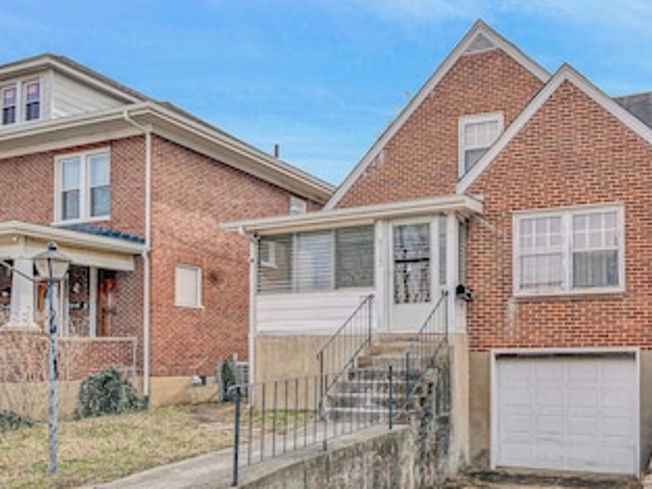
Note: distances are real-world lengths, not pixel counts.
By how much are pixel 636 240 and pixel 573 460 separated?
404cm

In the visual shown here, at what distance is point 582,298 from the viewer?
37.0 ft

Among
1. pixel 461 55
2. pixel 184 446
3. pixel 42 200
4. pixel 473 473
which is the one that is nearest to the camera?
pixel 184 446

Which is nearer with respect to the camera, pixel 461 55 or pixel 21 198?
pixel 461 55

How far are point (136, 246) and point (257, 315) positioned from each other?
3368 millimetres

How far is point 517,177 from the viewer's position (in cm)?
1215

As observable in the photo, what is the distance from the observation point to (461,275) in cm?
1248

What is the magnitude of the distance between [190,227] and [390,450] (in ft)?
31.7

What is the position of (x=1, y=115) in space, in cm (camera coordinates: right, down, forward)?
(-843, -337, 2009)

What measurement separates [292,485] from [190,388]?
10.2 m

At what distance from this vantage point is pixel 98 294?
55.9 ft

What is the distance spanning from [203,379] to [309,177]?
6966mm

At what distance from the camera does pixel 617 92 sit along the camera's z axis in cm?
1476

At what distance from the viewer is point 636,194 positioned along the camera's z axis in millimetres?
10961

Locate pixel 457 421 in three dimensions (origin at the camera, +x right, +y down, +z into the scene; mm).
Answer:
(2341, 3153, 11712)

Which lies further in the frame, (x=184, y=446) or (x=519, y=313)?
(x=519, y=313)

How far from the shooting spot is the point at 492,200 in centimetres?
1234

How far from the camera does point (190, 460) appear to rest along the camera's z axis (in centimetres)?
822

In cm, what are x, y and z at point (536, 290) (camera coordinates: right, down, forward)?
(379, 82, 1176)

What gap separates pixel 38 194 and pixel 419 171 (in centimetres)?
963

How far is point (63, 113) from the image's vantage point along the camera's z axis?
19.2m

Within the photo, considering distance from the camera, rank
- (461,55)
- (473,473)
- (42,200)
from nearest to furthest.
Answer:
(473,473) < (461,55) < (42,200)

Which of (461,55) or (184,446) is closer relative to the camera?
(184,446)
